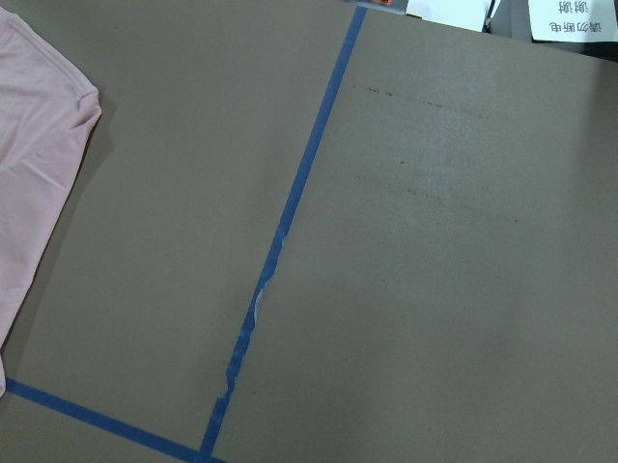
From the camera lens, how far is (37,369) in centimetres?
35.5

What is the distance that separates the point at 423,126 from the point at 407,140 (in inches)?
0.73

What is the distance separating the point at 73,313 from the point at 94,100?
18.8 centimetres

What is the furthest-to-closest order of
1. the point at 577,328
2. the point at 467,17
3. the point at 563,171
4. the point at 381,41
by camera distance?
the point at 467,17 > the point at 381,41 > the point at 563,171 > the point at 577,328

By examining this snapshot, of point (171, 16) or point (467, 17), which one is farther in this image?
point (467, 17)

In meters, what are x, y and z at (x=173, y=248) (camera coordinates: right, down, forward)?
(-0.113, 0.015, 0.369)

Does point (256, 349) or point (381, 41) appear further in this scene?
point (381, 41)

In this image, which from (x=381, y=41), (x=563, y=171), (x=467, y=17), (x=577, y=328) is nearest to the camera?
(x=577, y=328)

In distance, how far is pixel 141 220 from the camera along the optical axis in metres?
0.38

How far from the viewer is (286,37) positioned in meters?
0.41

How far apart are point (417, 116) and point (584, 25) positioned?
202mm

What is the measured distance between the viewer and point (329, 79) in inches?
15.46

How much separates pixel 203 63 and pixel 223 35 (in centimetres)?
3.3

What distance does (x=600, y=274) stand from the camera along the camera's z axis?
340 millimetres

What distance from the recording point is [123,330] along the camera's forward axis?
357mm

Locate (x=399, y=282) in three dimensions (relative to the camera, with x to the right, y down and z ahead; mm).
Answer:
(70, 41, 349)

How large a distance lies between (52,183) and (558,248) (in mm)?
422

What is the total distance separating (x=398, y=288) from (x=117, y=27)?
0.35 meters

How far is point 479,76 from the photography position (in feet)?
1.26

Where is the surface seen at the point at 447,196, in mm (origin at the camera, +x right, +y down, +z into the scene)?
(111, -27, 362)

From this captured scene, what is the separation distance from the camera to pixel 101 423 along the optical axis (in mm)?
342

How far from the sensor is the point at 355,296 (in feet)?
1.15

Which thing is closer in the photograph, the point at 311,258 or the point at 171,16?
the point at 311,258
